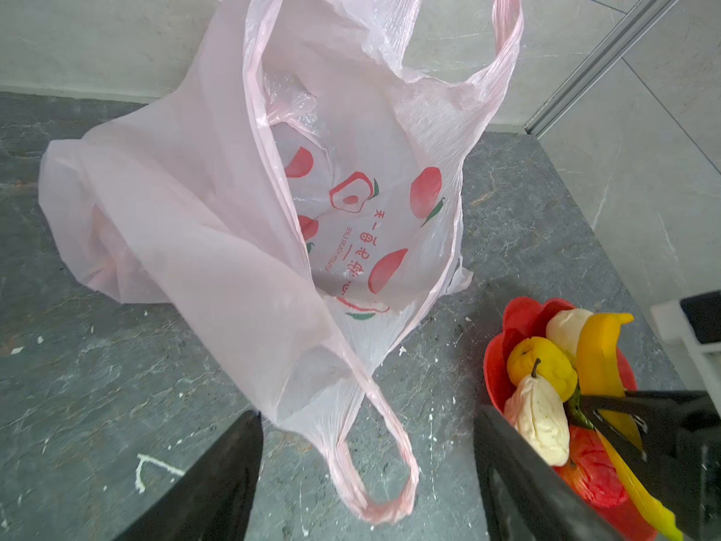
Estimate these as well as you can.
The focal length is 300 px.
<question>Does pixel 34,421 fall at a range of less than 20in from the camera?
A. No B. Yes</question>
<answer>B.</answer>
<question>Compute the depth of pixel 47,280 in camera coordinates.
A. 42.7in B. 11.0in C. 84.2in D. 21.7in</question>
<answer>B.</answer>
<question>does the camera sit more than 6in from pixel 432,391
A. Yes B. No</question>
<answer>A.</answer>
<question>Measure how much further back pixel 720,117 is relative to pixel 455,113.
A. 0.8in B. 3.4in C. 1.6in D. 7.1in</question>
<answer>D.</answer>
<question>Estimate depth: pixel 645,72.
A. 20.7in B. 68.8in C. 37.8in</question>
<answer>A.</answer>
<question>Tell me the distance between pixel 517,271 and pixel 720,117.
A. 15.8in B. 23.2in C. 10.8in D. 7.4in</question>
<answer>A.</answer>
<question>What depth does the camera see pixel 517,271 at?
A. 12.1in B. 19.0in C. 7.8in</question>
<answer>B.</answer>
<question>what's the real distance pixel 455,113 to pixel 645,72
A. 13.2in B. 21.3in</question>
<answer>B.</answer>
